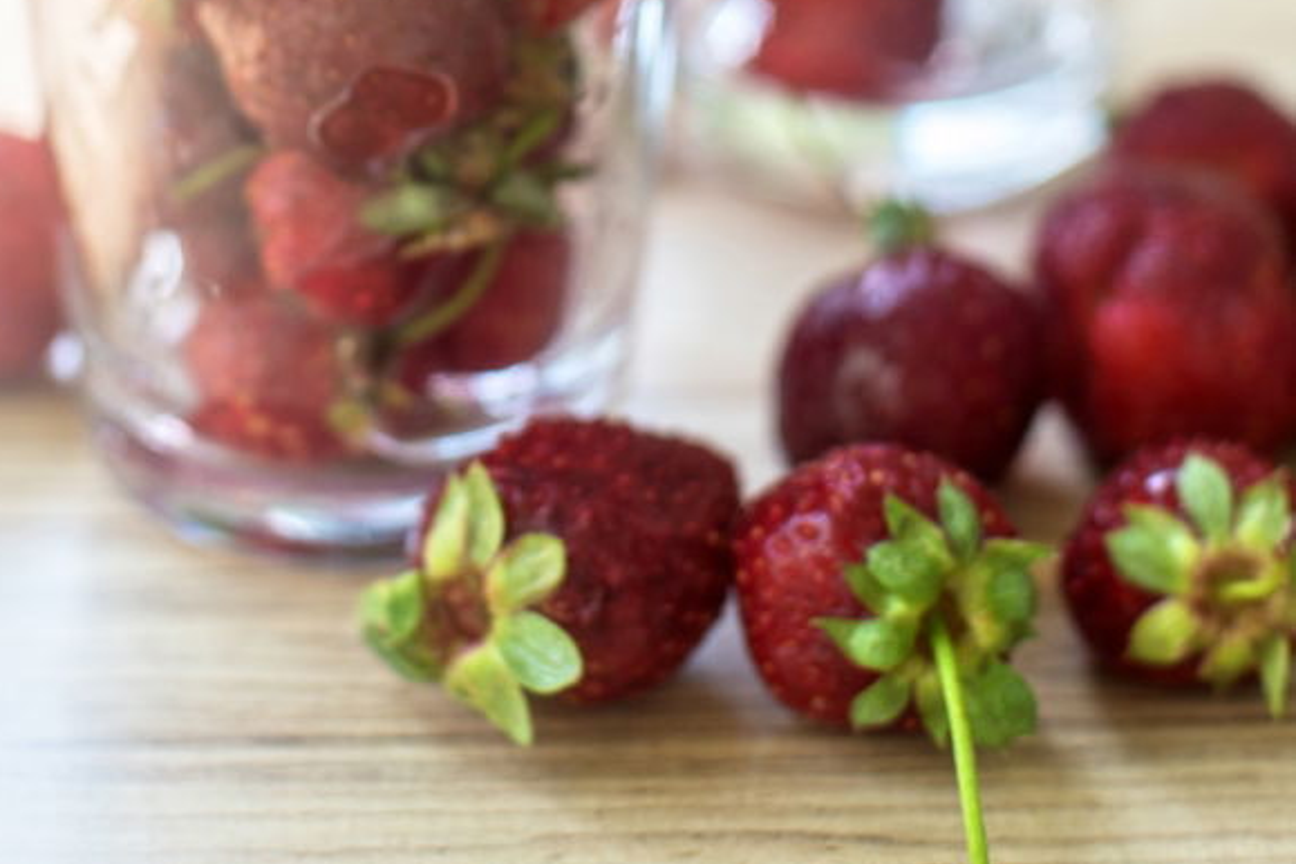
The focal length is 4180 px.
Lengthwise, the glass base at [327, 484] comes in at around 5.4 centimeters.
